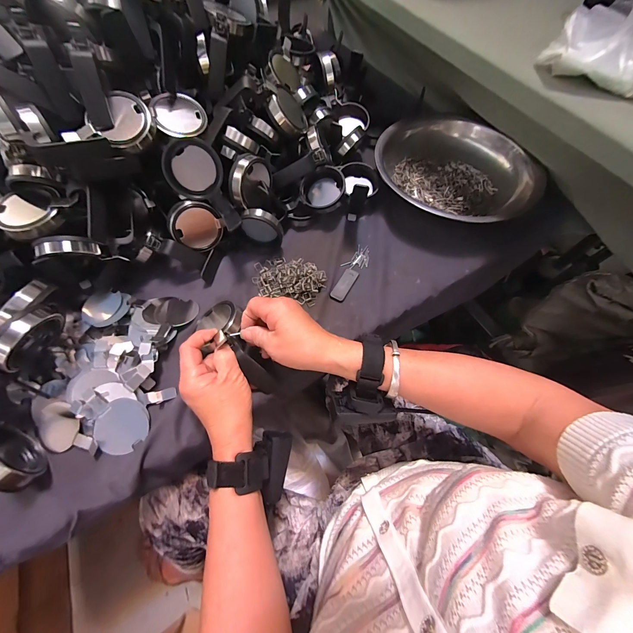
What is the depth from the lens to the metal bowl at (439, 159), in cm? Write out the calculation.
Edge pixels: (377, 140), (543, 195)
True span parallel to the image plane ≈ 30.0 cm
Span in pixels = √((543 - 377)² + (195 - 140)²) = 175 px
Focal length ≈ 290 px
Depth = focal length · true span / span in pixels = 290 · 30.0 / 175 = 49.7 cm
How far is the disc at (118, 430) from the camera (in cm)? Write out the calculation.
Edge pixels: (121, 397), (121, 455)
True span parallel to the image plane ≈ 6.7 cm
Span in pixels = 455 - 397 = 58 px
Depth = focal length · true span / span in pixels = 290 · 6.7 / 58 = 33.5 cm
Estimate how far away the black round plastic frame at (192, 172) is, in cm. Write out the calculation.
Edge pixels: (161, 168), (223, 168)
True span parallel to the image plane ≈ 8.1 cm
Span in pixels = 223 - 161 = 62 px
Depth = focal length · true span / span in pixels = 290 · 8.1 / 62 = 37.9 cm
